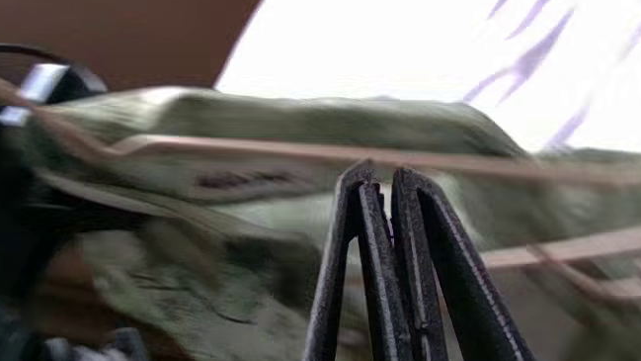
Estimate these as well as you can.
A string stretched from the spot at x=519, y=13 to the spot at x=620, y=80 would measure 12.4 cm.
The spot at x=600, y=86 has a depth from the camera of 43.4 cm.
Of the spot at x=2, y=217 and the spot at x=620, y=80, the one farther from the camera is the spot at x=620, y=80.
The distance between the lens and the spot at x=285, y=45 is 77.0 cm.
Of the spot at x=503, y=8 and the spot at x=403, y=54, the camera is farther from the spot at x=403, y=54.
